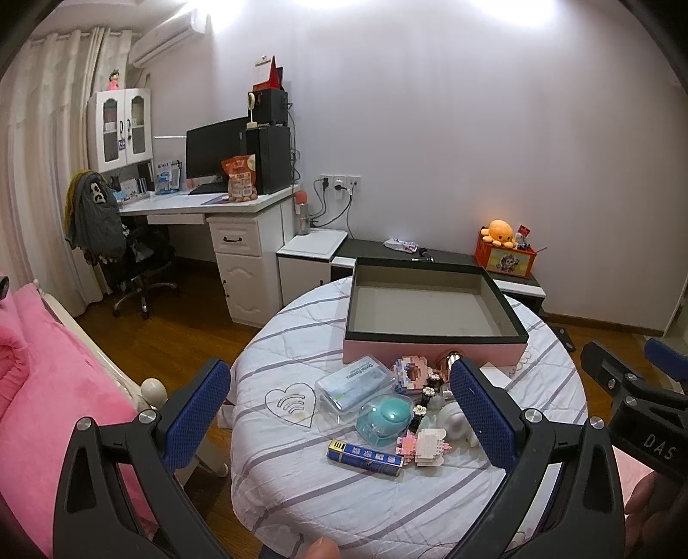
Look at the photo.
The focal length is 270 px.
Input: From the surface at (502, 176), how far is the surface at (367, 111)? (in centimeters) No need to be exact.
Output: roughly 85 centimeters
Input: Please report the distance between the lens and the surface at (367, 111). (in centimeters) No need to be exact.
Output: roughly 125 centimeters
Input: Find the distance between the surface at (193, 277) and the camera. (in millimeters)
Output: roughly 1980 millimeters
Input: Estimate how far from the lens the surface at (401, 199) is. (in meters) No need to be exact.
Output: roughly 1.45 meters
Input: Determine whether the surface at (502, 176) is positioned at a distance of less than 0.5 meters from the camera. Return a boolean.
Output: false
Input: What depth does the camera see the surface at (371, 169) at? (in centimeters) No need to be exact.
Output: roughly 141 centimeters
